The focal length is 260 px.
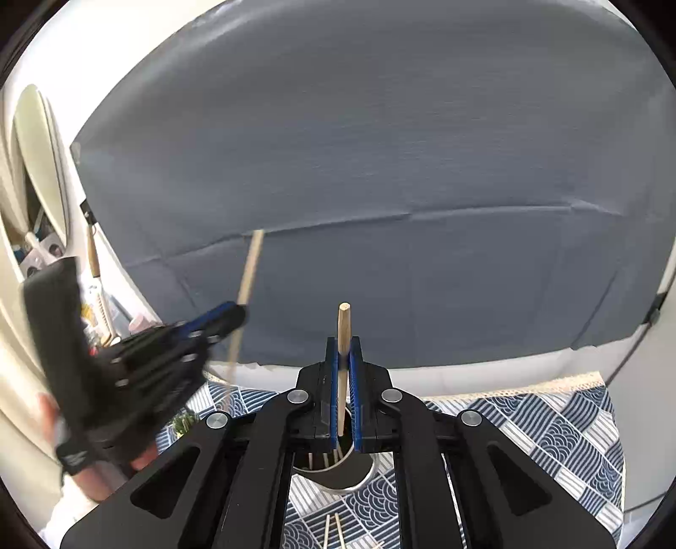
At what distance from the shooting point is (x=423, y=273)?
12.33 inches

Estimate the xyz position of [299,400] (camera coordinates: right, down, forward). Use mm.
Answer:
(-12, 37, 74)

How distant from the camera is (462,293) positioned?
1.055 ft

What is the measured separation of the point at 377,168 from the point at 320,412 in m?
0.235

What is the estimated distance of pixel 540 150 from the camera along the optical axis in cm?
18.5

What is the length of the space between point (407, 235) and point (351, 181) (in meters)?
0.088

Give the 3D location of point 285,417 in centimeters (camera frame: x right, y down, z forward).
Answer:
(-1.4, 3.9, 6.6)

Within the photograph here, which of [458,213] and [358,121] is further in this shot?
[458,213]

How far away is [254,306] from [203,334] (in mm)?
259

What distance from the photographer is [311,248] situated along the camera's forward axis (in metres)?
0.319

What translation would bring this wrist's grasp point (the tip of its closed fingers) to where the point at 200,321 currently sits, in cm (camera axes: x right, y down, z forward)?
(-10.2, -0.7, 4.2)

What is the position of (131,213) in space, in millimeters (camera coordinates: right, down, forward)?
(-357, -117, 336)

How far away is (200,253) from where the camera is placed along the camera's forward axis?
0.358m

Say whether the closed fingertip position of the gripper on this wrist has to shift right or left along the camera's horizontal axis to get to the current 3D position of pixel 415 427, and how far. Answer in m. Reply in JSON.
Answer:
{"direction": "right", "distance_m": 0.020}

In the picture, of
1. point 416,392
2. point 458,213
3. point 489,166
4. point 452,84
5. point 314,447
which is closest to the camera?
point 314,447

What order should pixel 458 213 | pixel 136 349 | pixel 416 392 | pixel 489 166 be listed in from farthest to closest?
pixel 416 392, pixel 458 213, pixel 489 166, pixel 136 349

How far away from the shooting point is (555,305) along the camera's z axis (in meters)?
0.302

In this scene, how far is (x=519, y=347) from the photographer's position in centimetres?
37.6

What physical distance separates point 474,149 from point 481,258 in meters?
0.134

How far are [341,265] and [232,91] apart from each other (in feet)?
0.817

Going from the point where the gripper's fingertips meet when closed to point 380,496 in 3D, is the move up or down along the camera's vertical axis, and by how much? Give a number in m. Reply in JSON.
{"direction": "down", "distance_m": 0.291}

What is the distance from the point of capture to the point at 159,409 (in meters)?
0.096

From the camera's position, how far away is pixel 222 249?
0.345 metres

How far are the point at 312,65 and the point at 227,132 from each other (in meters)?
0.121

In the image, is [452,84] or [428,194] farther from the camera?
[428,194]

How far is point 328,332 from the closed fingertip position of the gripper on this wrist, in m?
0.293
